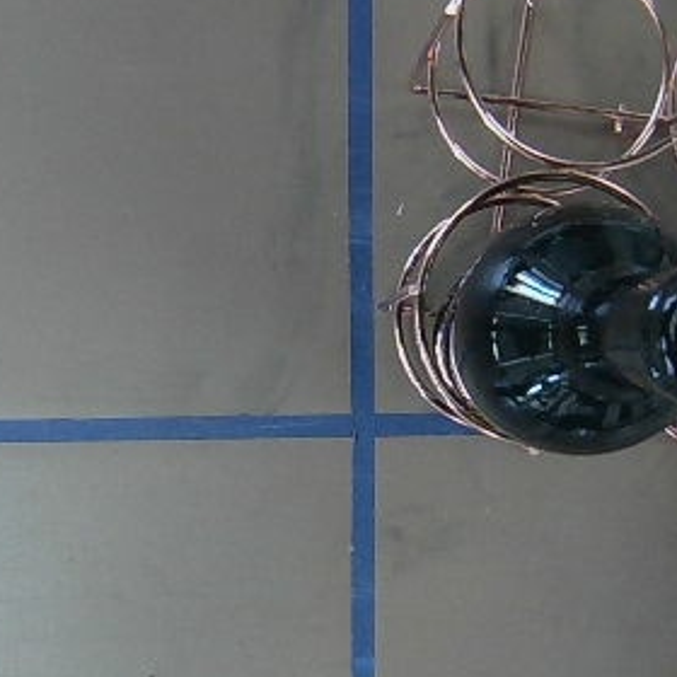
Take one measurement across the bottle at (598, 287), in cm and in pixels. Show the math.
Actual span ≈ 6.7 cm
Edges: (564, 207), (660, 428)
Apparent span = √((660 − 564)² + (428 − 207)²) = 241 px
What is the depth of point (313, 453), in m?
0.481
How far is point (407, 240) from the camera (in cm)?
47.1
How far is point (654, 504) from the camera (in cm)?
47.9
